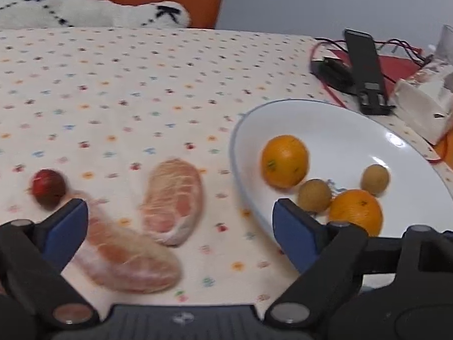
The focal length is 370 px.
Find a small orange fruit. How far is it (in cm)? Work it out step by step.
Pixel: (283, 158)
Edge pixels: (284, 135), (284, 189)
Size in the image = 189 - 135 = 54 px
Physical size ≈ 4.1 cm
Depth = focal length × physical size / size in the image = 370 × 4.1 / 54 = 28.1 cm
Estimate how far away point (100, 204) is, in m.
0.248
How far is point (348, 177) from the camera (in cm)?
31.2
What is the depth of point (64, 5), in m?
0.694
